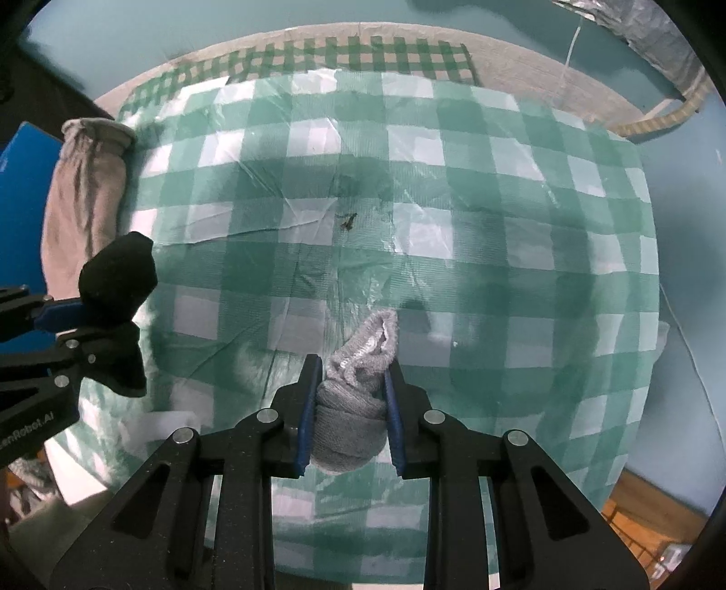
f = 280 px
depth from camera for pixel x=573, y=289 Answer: I'd estimate 137 mm.
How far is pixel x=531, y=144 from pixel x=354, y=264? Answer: Around 154 mm.
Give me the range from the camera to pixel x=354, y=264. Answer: It's 151 mm away.
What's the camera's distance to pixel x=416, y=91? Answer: Roughly 156 mm.
